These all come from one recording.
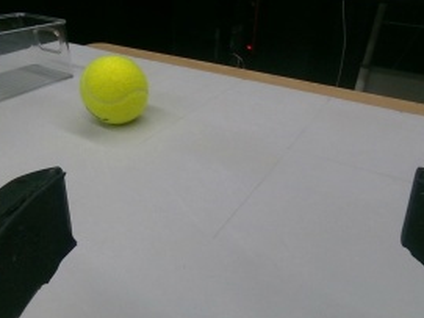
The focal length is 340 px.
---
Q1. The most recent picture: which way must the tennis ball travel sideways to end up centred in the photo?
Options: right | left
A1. right

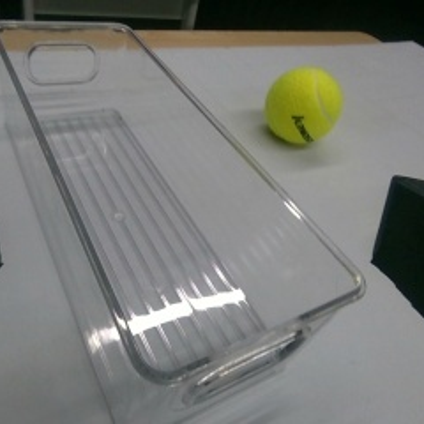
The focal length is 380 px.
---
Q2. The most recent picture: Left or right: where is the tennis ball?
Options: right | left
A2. right

